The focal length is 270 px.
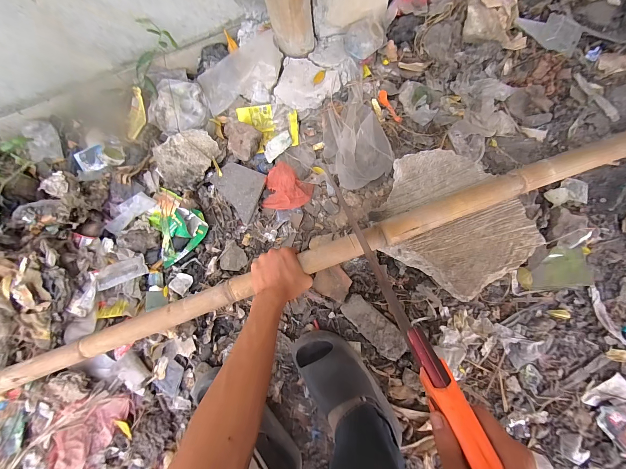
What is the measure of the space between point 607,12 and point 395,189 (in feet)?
2.18

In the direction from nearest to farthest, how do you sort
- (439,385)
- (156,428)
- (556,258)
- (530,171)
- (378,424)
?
(439,385), (378,424), (530,171), (556,258), (156,428)

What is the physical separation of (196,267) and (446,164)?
23.82 inches

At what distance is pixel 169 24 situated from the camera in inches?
23.41

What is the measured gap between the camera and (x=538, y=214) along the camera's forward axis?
1.890ft

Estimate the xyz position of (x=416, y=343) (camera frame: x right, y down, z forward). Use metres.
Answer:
(0.123, 0.129, 0.321)

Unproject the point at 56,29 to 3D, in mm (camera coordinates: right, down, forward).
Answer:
(-505, -404, 531)

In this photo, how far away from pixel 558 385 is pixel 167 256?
0.92m

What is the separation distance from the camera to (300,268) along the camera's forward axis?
503 mm

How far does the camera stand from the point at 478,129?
60.3 centimetres

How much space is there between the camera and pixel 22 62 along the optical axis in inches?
23.19

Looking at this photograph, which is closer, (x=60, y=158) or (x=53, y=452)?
(x=53, y=452)

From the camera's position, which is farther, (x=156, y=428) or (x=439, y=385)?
(x=156, y=428)

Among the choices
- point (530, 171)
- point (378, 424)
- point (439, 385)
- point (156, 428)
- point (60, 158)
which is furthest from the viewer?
point (60, 158)

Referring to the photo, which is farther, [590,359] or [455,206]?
[590,359]

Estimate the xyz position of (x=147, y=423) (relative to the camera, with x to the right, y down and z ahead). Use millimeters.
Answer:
(-373, 424, 607)

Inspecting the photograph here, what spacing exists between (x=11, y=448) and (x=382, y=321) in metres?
0.84

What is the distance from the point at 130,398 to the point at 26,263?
1.240ft

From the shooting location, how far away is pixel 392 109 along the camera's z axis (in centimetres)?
64.8

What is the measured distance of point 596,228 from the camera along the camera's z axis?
0.56 m

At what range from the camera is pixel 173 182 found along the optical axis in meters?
0.67

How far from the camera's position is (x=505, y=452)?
251 millimetres

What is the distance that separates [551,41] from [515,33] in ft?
0.25
